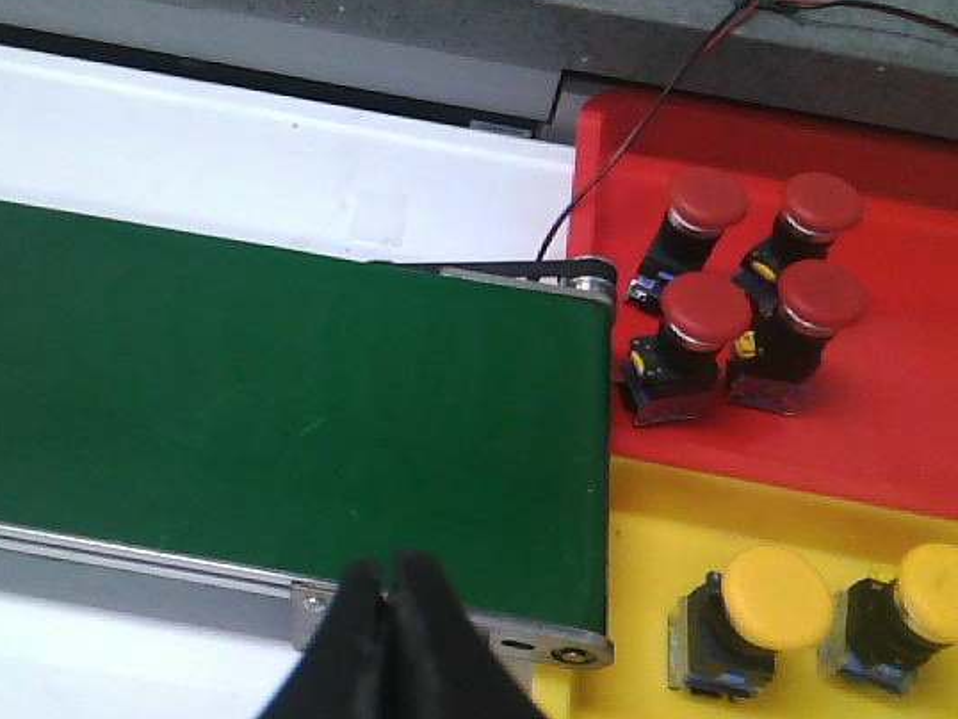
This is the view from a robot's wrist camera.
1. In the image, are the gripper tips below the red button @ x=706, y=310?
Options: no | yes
yes
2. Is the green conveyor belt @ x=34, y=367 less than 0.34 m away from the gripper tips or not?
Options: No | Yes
Yes
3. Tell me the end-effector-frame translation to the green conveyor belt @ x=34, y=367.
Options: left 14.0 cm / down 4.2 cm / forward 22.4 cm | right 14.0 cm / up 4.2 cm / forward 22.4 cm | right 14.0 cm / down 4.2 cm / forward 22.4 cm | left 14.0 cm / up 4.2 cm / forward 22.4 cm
left 14.0 cm / down 4.2 cm / forward 22.4 cm
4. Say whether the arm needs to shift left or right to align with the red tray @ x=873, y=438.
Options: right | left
right
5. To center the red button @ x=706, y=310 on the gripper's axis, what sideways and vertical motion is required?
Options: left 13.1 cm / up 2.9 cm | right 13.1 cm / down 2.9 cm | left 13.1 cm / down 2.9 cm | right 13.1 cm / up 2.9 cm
right 13.1 cm / down 2.9 cm
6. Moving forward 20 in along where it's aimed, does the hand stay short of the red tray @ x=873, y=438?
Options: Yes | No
No
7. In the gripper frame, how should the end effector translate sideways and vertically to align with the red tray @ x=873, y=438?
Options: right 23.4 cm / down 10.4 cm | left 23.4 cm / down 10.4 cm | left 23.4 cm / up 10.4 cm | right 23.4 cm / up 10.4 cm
right 23.4 cm / down 10.4 cm
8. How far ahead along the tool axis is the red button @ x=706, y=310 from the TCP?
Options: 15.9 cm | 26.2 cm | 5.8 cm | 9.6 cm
26.2 cm
